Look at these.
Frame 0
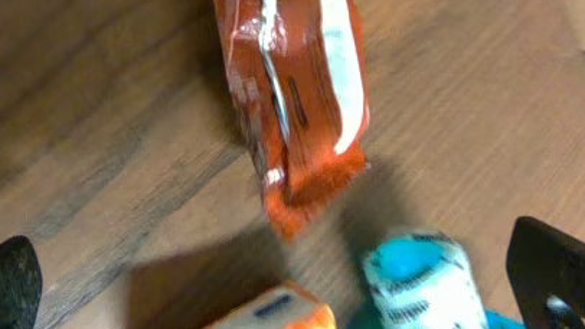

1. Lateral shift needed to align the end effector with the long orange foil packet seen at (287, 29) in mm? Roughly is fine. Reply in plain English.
To be in line with the long orange foil packet seen at (287, 29), the fingertips should slide 7 mm to the right.
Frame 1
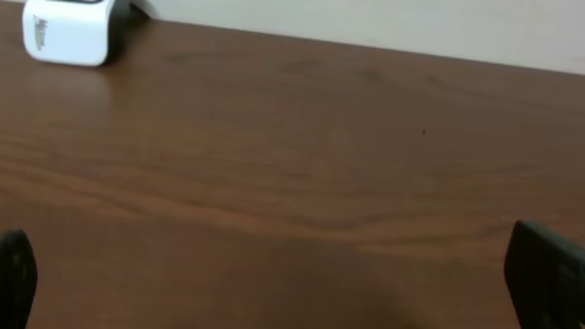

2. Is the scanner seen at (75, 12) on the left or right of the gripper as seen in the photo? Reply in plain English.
Compared with the jaws, the scanner seen at (75, 12) is off to the left.
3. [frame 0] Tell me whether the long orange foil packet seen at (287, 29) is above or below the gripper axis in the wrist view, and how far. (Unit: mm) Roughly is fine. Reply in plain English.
In the tool frame, the up-or-down offset from the tool line to the long orange foil packet seen at (287, 29) is 37 mm up.
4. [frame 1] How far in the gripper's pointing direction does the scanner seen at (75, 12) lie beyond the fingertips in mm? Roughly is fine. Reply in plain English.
The forward distance from the fingertips along the approach axis to the scanner seen at (75, 12) is 389 mm.
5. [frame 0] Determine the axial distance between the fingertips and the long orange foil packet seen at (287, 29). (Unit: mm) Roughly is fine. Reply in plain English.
For the fingertips to be even with the long orange foil packet seen at (287, 29), the arm must advance 47 mm.
